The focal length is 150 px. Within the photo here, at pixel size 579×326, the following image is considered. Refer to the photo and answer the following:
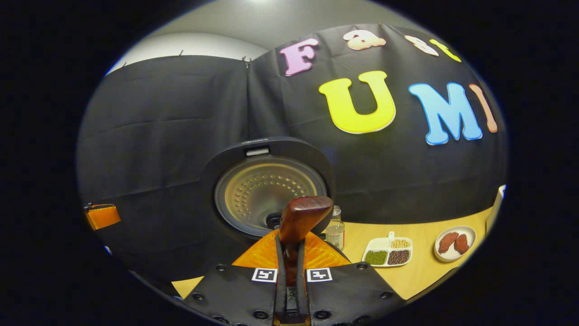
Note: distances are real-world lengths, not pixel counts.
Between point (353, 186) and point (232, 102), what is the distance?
0.980m

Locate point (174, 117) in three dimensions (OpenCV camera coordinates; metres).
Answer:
(-0.667, -0.308, 0.586)

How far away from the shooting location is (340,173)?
0.648 m

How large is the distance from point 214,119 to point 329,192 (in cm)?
86.2

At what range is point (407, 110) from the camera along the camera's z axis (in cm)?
44.9

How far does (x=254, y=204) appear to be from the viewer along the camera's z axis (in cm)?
25.0

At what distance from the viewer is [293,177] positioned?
236 millimetres

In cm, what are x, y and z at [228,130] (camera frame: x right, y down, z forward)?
(-40.6, -25.5, 85.6)

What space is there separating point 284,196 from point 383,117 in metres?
0.577

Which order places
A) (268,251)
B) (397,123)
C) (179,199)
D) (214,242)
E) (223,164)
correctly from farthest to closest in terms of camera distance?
(214,242) → (179,199) → (397,123) → (223,164) → (268,251)

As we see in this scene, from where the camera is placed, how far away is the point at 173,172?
57.4cm

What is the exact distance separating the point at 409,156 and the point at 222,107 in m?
1.115

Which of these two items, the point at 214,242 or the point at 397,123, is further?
the point at 214,242

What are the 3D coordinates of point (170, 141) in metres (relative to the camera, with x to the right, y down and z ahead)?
(-0.651, -0.149, 0.571)

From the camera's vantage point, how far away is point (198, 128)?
0.706m

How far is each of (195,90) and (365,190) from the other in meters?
1.194

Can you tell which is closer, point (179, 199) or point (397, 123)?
point (397, 123)

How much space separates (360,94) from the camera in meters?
0.560

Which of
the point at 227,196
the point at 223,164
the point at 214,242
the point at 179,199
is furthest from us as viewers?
the point at 214,242

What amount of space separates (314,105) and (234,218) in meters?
0.688

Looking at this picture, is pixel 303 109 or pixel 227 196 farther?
pixel 303 109

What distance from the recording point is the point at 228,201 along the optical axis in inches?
9.12

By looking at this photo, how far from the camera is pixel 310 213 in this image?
0.266ft
